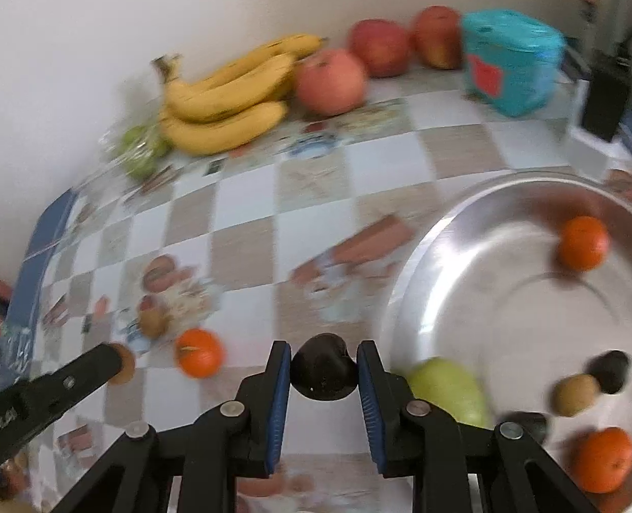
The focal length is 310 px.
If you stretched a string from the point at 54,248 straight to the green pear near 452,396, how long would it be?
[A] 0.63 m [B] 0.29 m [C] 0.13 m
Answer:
A
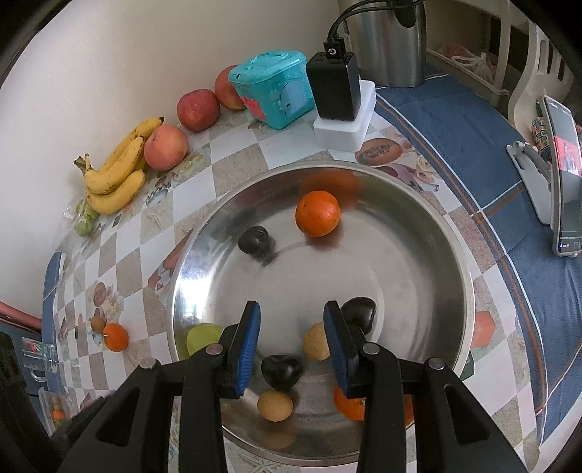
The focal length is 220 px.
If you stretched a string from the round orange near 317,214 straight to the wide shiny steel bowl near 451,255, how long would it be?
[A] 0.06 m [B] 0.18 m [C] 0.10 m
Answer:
C
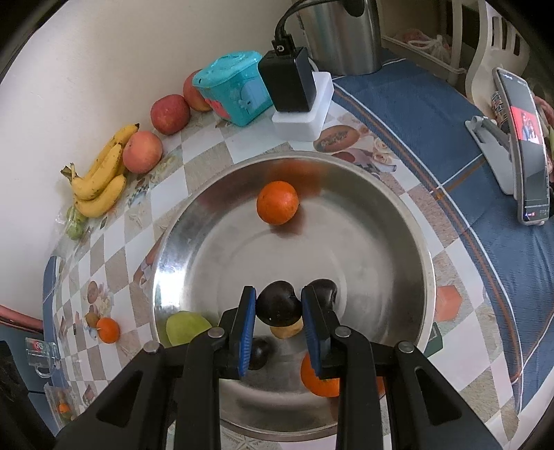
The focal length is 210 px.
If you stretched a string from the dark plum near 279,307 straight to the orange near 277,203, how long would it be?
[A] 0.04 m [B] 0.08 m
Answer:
B
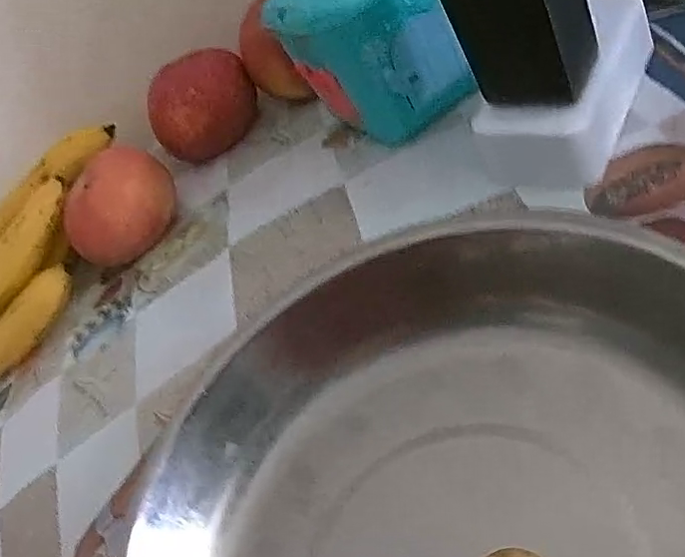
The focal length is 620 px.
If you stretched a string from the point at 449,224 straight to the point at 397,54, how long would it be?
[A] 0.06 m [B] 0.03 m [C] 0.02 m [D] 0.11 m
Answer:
D
